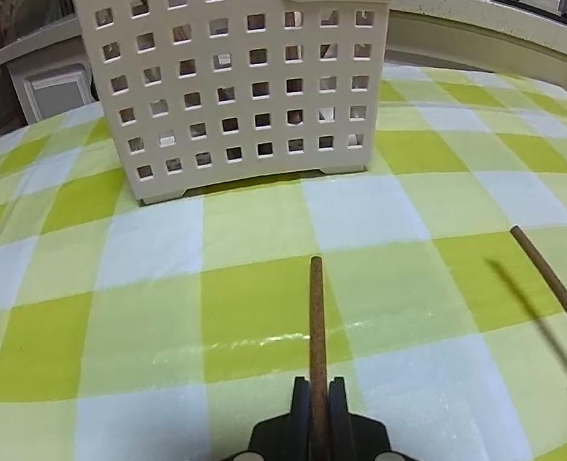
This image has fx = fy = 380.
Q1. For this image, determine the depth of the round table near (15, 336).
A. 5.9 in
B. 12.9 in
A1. A. 5.9 in

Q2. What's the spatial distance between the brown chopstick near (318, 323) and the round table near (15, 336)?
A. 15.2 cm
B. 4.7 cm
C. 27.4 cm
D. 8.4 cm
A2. A. 15.2 cm

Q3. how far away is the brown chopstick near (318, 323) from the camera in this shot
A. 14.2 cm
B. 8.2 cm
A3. A. 14.2 cm

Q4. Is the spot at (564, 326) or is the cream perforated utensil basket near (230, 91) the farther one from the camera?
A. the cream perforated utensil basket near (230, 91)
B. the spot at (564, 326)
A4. A. the cream perforated utensil basket near (230, 91)

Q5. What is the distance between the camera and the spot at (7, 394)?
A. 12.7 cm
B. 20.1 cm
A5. A. 12.7 cm

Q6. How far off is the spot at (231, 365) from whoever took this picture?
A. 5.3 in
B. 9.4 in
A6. A. 5.3 in

